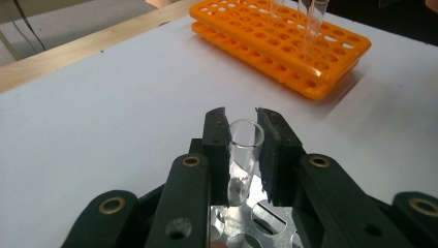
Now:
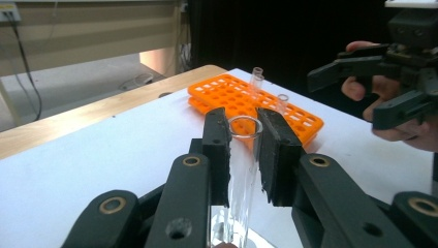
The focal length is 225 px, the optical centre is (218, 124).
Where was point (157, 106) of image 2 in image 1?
[154, 37]
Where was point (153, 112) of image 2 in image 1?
[149, 43]
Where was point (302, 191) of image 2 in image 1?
on the gripper
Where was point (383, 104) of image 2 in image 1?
moved
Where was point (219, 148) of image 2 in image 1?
on the gripper
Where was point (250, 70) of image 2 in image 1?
out of view
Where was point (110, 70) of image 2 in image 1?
[114, 13]
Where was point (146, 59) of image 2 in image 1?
out of view
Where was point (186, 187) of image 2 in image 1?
on the gripper
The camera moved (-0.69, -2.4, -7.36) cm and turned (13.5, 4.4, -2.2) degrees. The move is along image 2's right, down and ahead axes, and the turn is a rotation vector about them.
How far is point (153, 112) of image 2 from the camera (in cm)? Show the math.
Match in image 1: (149, 43)
Lens distortion: small
Without the rotation = (149, 43) rotated by (-13.5, -4.4, 2.2) degrees = (136, 95)
Disparity in x = 136 - 153 = -17 px
Pixels from centre = 136 - 218 = -82 px
Depth = (focal length × move right - pixels from centre × move ahead) / disparity = (225 × (-0.69) - (-82) × (-7.36)) / (-17) = (-155.25 - 603.52) / (-17) = -758.77 / (-17) = 44.6 cm
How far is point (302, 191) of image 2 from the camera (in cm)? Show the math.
Match in image 1: it moves with the camera, so can't triangulate
Depth by eye ≈ 7.7 cm
